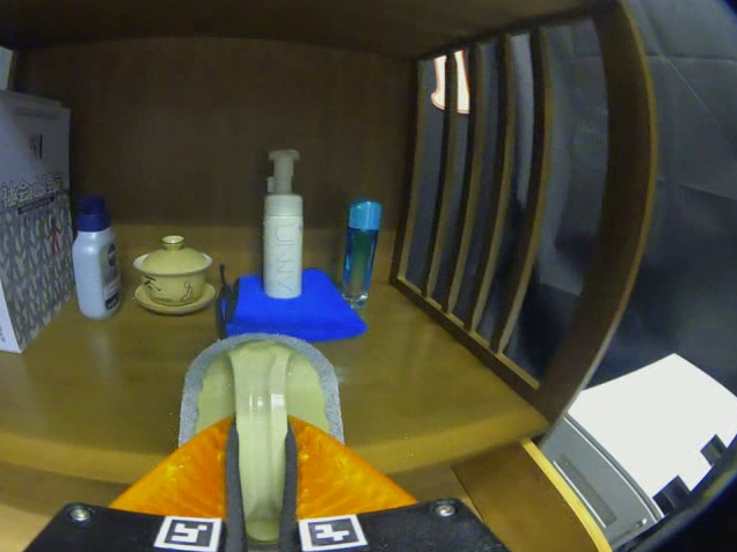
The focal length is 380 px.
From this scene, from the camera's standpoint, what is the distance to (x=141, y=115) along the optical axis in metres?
0.348

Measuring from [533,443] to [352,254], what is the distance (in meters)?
0.292

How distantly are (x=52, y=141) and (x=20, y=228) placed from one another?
117 millimetres

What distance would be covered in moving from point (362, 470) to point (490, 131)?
0.368 metres

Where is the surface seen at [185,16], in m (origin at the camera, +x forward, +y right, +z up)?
(0.270, -0.163, 0.312)

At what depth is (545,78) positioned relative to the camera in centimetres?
26.1

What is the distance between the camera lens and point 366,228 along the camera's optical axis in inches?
15.80

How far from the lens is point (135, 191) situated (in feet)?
1.245

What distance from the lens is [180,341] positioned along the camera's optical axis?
1.008 ft

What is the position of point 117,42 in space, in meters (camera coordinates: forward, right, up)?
(0.297, -0.275, 0.330)

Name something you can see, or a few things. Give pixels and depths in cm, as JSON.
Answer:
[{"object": "pale slipper", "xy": [261, 390], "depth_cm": 13.2}, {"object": "countertop", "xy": [64, 396], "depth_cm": 19.6}]

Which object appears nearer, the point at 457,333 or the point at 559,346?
the point at 559,346

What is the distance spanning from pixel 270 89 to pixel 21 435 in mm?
472

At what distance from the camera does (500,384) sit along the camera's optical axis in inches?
12.53

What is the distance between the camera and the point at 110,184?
0.364 meters

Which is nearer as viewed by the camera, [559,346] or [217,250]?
[559,346]

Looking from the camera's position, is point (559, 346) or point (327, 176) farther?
point (327, 176)

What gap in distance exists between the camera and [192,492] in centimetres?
7.6
